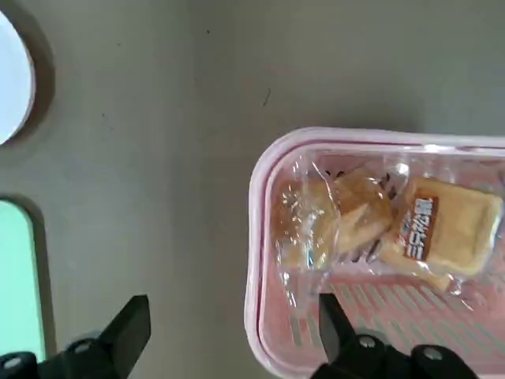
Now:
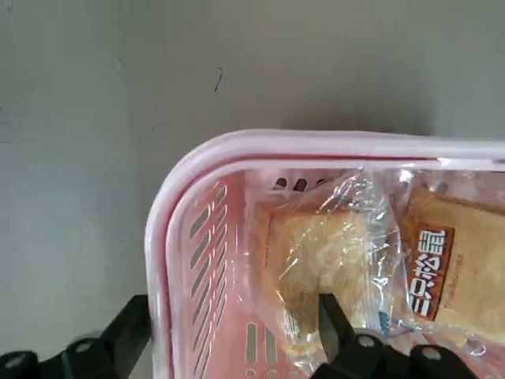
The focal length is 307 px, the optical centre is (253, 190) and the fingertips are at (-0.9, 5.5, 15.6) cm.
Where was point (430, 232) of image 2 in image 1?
[422, 200]
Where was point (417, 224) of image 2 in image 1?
[414, 195]
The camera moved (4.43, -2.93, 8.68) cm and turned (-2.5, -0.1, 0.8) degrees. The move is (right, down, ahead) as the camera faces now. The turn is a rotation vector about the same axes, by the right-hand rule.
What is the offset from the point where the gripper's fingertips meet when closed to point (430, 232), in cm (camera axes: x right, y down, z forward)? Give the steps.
In image 1: (422, 200)
Lens distortion: small
Corrected for the turn = (422, 200) rotated by (2.5, 0.1, -0.8) degrees = (423, 184)
Shift in y = 184 − 232 = -48 px
Pixels from centre = 184 − 190 = -6 px
Depth = (focal length × move down − pixels from centre × move ahead) / shift = (307 × (-2.93) − (-6) × 8.68) / (-48) = (-899.51 − (-52.08)) / (-48) = -847.43 / (-48) = 17.7 cm
Right of the camera = (x − centre x) × depth / focal length = (430 − 253) × 17.7 / 307 = 10.2 cm
Down from the camera = (y − centre y) × depth / focal length = (232 − 190) × 17.7 / 307 = 2.4 cm
Offset = (right, down, depth) − fingertips = (10.2, 2.4, 17.7) − (-0.9, 5.5, 15.6) = (11.1, -3.1, 2.1) cm
Is that point where the fingertips would close? no
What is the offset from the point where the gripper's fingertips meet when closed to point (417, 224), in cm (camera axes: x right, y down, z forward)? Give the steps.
In image 1: (414, 195)
Lens distortion: small
Corrected for the turn = (414, 195) rotated by (2.5, 0.1, -0.8) degrees = (415, 179)
Shift in y = 179 − 224 = -45 px
Pixels from centre = 179 − 190 = -11 px
Depth = (focal length × move down − pixels from centre × move ahead) / shift = (307 × (-2.93) − (-11) × 8.68) / (-45) = (-899.51 − (-95.48)) / (-45) = -804.03 / (-45) = 17.9 cm
Right of the camera = (x − centre x) × depth / focal length = (417 − 253) × 17.9 / 307 = 9.6 cm
Down from the camera = (y − centre y) × depth / focal length = (224 − 190) × 17.9 / 307 = 2.0 cm
Offset = (right, down, depth) − fingertips = (9.6, 2.0, 17.9) − (-0.9, 5.5, 15.6) = (10.5, -3.5, 2.3) cm
Is that point where the fingertips would close? no
